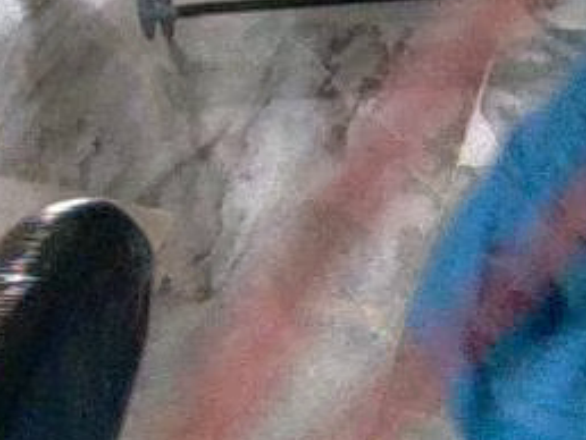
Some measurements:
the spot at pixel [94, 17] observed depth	140.0 cm.
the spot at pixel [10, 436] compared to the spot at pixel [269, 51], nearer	The spot at pixel [10, 436].
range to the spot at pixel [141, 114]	122.8 cm.
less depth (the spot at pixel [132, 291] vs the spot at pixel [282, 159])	The spot at pixel [132, 291].
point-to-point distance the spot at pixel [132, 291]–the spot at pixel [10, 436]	2.8 cm.
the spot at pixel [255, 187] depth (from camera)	112.0 cm.
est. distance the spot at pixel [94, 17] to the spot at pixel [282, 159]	43.9 cm.
